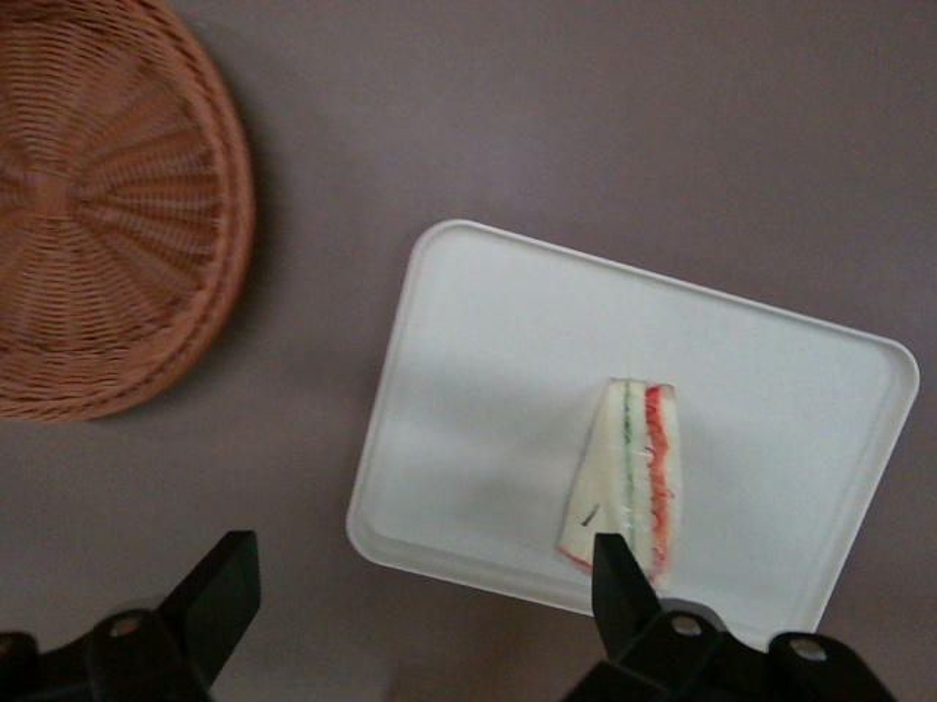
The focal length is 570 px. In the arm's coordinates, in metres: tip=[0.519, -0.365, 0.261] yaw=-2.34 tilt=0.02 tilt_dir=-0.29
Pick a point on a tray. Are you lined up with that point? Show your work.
Tray: pixel (483, 366)
Where the gripper would land: (456, 377)
Error right in the picture ~ 0.020 m
Error up in the picture ~ 0.008 m
Picture right, in the arm's axes = (cos(yaw), sin(yaw)) = (cos(-2.34), sin(-2.34)) = (-0.696, -0.718)
Picture up, in the arm's axes = (-sin(yaw), cos(yaw)) = (0.718, -0.696)
Move = error right * picture right + error up * picture up = 0.020 * (-0.696, -0.718) + 0.008 * (0.718, -0.696) = (-0.008, -0.020) m
Target = tip + move = (0.519, -0.365) + (-0.008, -0.020) = (0.511, -0.385) m
Distance to move = sqrt((-0.008)**2 + (-0.020)**2) = 0.022 m
Lined up (within 0.02 m)? 0.022 >= 0.02, so no
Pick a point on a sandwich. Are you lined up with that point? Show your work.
Sandwich: pixel (631, 492)
Where the gripper would land: (456, 377)
Error right in the picture ~ 0.114 m
Error up in the picture ~ -0.065 m
Picture right, in the arm's axes = (cos(yaw), sin(yaw)) = (cos(-2.34), sin(-2.34)) = (-0.696, -0.718)
Picture up, in the arm's axes = (-sin(yaw), cos(yaw)) = (0.718, -0.696)
Move = error right * picture right + error up * picture up = 0.114 * (-0.696, -0.718) + (-0.065) * (0.718, -0.696) = (-0.126, -0.037) m
Target = tip + move = (0.519, -0.365) + (-0.126, -0.037) = (0.393, -0.402) m
Distance to move = sqrt((-0.126)**2 + (-0.037)**2) = 0.131 m
Lined up (within 0.02 m)? 0.131 >= 0.02, so no
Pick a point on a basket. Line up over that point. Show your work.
Basket: pixel (88, 204)
Where the gripper would land: (456, 377)
Error right in the picture ~ -0.245 m
Error up in the picture ~ 0.126 m
Picture right, in the arm's axes = (cos(yaw), sin(yaw)) = (cos(-2.34), sin(-2.34)) = (-0.696, -0.718)
Picture up, in the arm's axes = (-sin(yaw), cos(yaw)) = (0.718, -0.696)
Move = error right * picture right + error up * picture up = -0.245 * (-0.696, -0.718) + 0.126 * (0.718, -0.696) = (0.261, 0.088) m
Target = tip + move = (0.519, -0.365) + (0.261, 0.088) = (0.780, -0.277) m
Distance to move = sqrt(0.261**2 + 0.088**2) = 0.275 m
Lined up already (within 0.02 m)? 0.275 >= 0.02, so no
